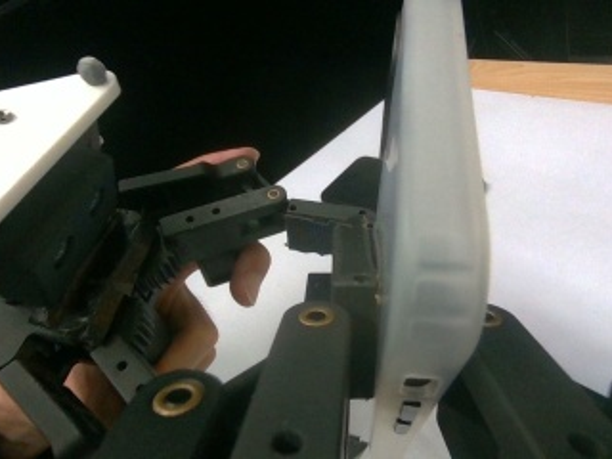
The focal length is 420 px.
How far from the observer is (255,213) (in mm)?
159

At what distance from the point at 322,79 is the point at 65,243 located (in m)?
1.095

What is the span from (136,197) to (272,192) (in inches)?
2.03

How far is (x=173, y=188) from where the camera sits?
165 millimetres

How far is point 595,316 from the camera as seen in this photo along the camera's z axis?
23.3cm

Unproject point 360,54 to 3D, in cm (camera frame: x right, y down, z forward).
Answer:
(15.9, -50.7, 119.1)

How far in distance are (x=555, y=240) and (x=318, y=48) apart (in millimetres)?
961

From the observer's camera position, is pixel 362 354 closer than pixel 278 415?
No

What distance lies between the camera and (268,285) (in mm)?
396

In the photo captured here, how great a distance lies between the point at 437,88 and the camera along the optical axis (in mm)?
67

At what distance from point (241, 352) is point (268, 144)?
800 mm

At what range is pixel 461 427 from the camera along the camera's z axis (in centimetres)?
6.9

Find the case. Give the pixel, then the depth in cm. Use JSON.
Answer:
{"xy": [431, 209], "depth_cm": 5.4}

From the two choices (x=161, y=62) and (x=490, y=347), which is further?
(x=161, y=62)

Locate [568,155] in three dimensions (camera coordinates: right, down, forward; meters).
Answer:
(0.221, -0.062, 0.333)

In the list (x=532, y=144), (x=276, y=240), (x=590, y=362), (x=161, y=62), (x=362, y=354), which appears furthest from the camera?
(x=161, y=62)

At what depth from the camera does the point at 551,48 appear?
4.211 ft

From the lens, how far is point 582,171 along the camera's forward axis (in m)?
0.314
